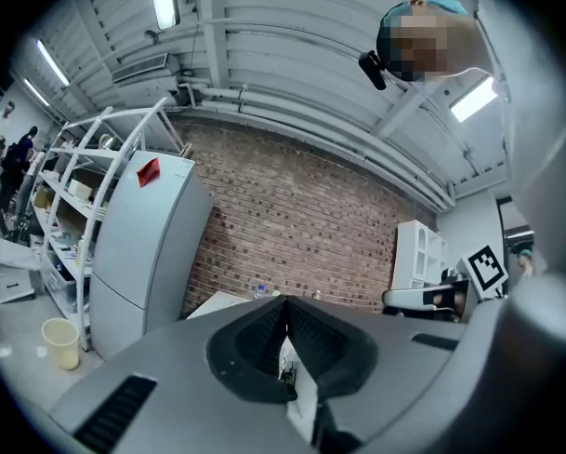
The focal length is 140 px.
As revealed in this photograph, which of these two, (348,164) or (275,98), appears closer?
(275,98)

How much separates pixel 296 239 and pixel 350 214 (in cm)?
68.9

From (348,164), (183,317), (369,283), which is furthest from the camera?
(348,164)

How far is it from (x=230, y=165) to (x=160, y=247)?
1051 millimetres

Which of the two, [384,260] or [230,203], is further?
[384,260]

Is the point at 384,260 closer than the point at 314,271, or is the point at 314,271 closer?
the point at 314,271

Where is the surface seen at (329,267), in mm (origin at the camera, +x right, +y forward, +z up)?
(451, 1298, -393)

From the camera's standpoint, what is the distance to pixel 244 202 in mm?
1279

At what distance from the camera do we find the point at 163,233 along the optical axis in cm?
58.1

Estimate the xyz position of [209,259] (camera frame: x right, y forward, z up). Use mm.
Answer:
(-642, 1130, -280)

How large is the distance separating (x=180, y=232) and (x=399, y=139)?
2503mm

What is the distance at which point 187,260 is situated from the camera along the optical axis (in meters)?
0.927

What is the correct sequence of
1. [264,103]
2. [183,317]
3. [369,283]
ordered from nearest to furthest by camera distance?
[183,317]
[264,103]
[369,283]

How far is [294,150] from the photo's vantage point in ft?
4.891

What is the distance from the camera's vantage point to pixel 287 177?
1405 mm

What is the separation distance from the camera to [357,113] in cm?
127.8

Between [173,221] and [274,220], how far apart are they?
82.9 centimetres

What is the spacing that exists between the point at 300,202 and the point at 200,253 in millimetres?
1053

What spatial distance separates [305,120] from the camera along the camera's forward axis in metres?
1.256

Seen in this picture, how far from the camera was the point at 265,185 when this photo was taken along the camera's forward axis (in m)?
1.345

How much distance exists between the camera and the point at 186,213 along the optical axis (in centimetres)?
76.2

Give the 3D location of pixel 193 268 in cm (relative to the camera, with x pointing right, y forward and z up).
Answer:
(-78.5, 108.7, -36.3)

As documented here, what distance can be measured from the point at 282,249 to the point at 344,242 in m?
0.653
